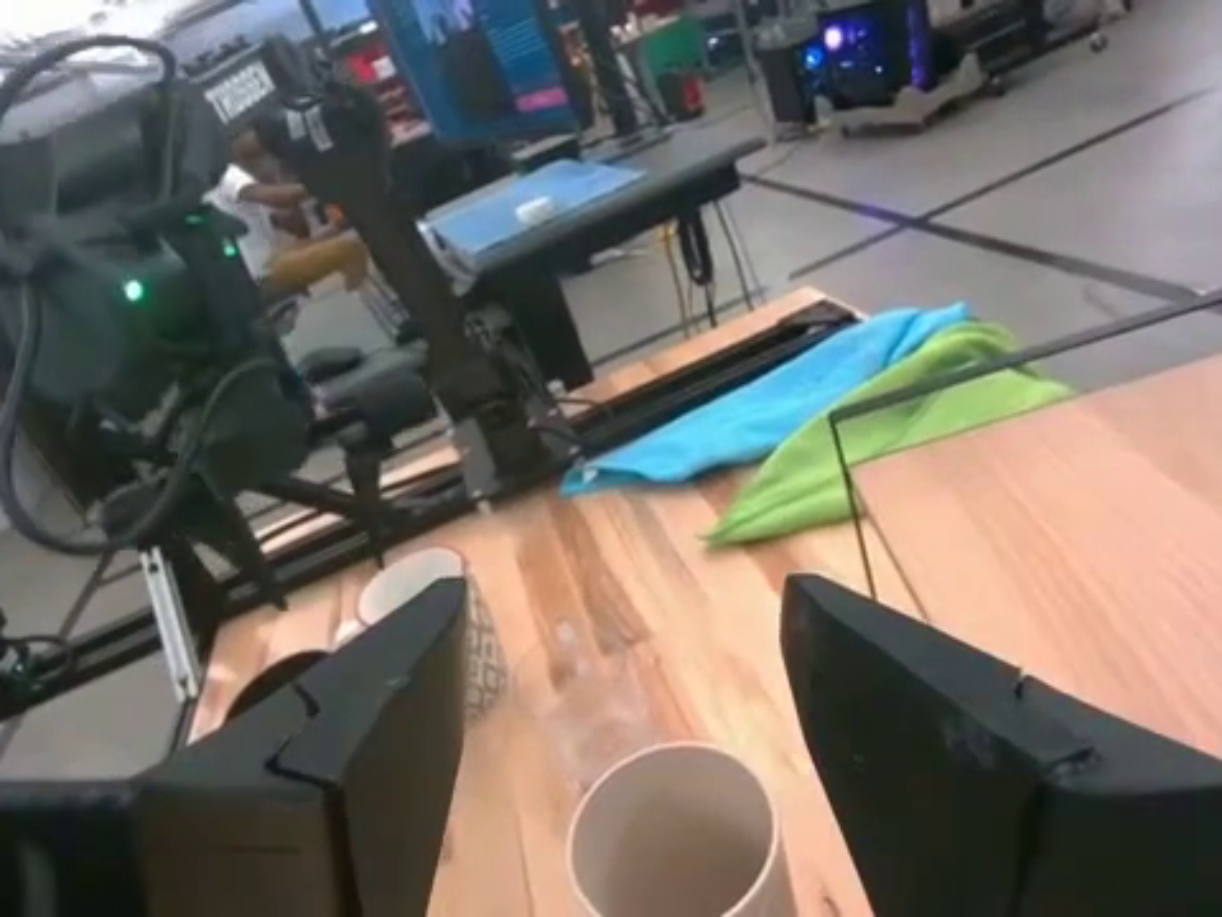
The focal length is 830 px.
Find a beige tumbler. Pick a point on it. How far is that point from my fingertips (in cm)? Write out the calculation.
Where the fingertips would meet: at (628, 606), depth ≈ 10.9 cm
Beige tumbler: at (678, 854), depth ≈ 36.7 cm
Ahead = object depth - fingertip depth = 36.7 - 10.9 = 25.8 cm
Right of the fingertips ≈ 4.7 cm
Down from the fingertips ≈ 15.5 cm
Straight-line distance = sqrt(ahead^2 + right^2 + down^2) = sqrt(25.8^2 + 4.7^2 + 15.5^2) = 30.5 cm
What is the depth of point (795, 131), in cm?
534.8
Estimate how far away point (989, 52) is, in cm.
448.5
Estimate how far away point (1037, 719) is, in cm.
6.6
